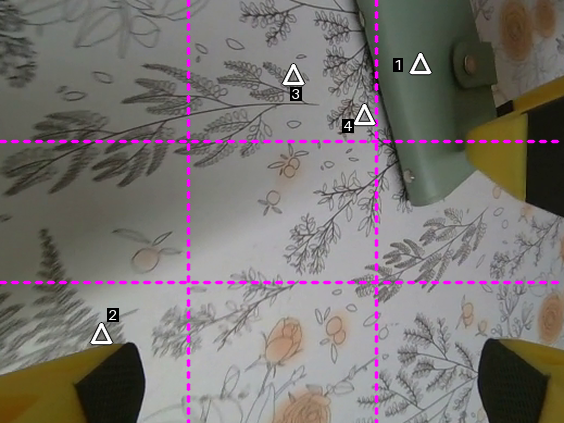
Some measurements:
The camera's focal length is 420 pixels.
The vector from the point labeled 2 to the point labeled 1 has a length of 166 millimetres.
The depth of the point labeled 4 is 189 millimetres.
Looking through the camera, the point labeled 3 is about 167 millimetres away.
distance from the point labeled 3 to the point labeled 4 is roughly 40 millimetres
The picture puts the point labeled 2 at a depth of 134 millimetres.
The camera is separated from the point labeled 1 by 186 millimetres.
